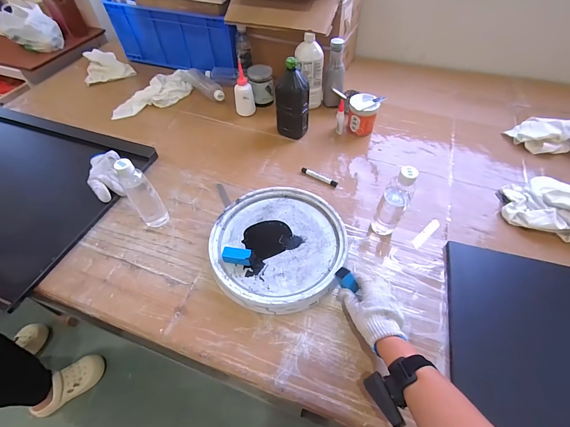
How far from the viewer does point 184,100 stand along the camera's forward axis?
42.61 inches

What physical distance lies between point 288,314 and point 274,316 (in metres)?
0.028

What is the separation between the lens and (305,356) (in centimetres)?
53.5

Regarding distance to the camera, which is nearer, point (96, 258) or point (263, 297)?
point (263, 297)

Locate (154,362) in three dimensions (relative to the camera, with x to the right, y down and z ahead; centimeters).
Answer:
(-55.9, 63.8, 127.8)

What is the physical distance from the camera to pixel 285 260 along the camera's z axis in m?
0.634

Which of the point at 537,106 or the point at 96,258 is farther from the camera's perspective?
the point at 537,106

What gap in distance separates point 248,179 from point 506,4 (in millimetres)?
1222

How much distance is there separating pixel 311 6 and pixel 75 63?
106.7cm

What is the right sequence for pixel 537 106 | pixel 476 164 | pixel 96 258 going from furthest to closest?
1. pixel 537 106
2. pixel 476 164
3. pixel 96 258

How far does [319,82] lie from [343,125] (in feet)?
0.563

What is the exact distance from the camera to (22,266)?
2.156 feet

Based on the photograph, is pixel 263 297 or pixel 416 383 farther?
pixel 263 297

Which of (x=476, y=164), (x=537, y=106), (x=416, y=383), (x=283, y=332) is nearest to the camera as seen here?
(x=416, y=383)

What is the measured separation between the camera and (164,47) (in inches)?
46.21

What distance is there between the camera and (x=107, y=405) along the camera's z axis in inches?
47.50

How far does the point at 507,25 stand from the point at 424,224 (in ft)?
3.409

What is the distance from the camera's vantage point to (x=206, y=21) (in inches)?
40.57

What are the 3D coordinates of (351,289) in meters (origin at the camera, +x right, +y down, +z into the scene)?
(0.128, 0.146, 0.577)

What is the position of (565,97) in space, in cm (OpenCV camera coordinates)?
(104.5, -43.4, 111.5)

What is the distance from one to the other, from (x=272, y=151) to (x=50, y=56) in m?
1.126

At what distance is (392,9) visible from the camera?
52.25 inches

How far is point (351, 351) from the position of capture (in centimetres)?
54.3
